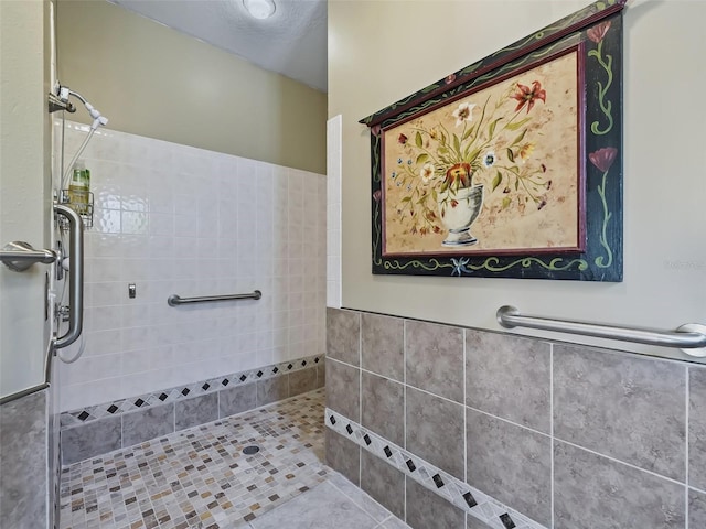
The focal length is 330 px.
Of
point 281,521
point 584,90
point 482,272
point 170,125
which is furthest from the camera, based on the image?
point 170,125

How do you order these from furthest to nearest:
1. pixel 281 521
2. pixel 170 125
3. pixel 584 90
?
pixel 170 125 > pixel 281 521 > pixel 584 90

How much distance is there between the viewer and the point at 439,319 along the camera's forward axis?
46.1 inches

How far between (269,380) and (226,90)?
6.84 ft

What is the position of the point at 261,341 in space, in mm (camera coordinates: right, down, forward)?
(-666, 561, 2387)

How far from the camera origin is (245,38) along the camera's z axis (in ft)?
6.92

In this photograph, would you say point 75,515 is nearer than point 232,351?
Yes

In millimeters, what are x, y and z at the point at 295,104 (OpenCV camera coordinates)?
(-462, -1281, 2604)

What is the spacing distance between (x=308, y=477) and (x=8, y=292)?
1436mm

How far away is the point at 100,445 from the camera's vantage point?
5.80 ft

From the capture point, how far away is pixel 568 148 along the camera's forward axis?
84 cm

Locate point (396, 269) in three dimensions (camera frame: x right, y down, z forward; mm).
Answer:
(175, 20, 1309)

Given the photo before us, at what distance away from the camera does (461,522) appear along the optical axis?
1.09 metres

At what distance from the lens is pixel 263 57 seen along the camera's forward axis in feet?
7.60

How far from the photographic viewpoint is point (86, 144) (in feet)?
5.51

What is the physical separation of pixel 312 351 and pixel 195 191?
1.48 meters

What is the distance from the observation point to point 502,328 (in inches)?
39.2

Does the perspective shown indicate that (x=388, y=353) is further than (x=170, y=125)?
No

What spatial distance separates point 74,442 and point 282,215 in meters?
1.77

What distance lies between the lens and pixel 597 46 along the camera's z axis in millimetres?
792

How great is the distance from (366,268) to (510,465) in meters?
0.86

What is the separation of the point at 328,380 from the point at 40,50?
4.91ft

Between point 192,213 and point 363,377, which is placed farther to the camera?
point 192,213
